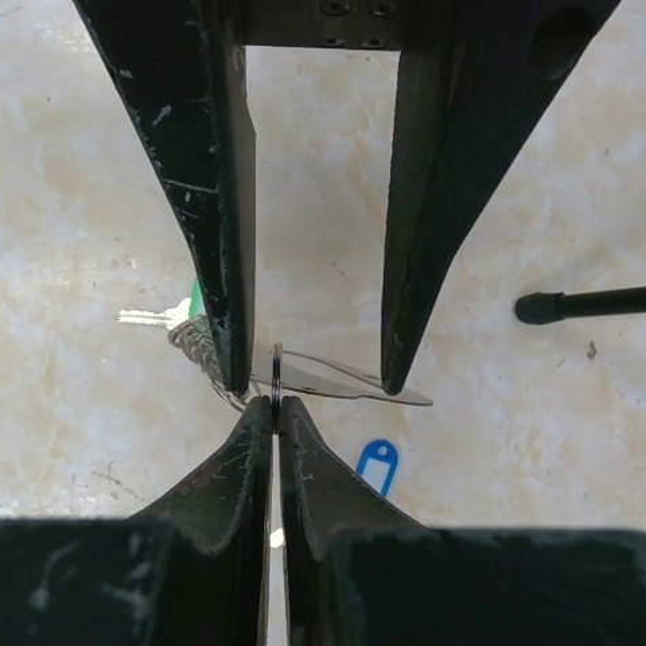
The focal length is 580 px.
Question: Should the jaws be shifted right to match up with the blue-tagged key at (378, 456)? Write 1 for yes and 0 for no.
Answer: 1

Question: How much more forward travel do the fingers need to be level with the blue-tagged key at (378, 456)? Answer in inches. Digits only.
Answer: 3.1

